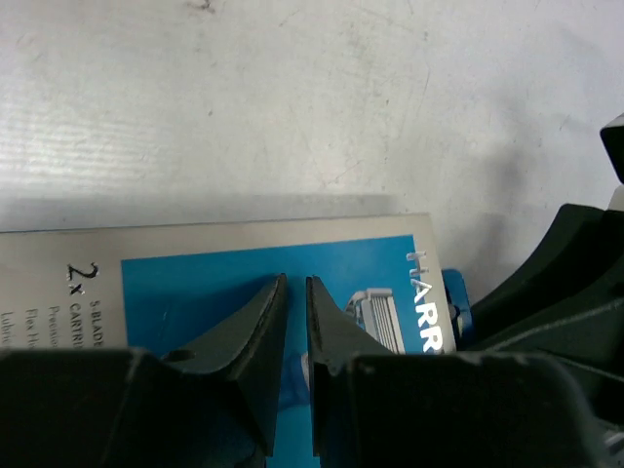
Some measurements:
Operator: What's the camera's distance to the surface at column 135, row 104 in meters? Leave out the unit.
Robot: 0.15
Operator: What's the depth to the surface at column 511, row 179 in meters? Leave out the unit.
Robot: 0.29
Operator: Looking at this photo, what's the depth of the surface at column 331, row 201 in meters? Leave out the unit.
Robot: 0.21
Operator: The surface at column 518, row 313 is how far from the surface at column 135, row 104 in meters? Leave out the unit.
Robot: 0.21
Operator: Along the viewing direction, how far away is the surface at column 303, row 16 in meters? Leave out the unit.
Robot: 0.19
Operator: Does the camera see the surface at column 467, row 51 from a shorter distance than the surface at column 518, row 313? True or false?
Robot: False
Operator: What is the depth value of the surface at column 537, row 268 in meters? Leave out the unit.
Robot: 0.21
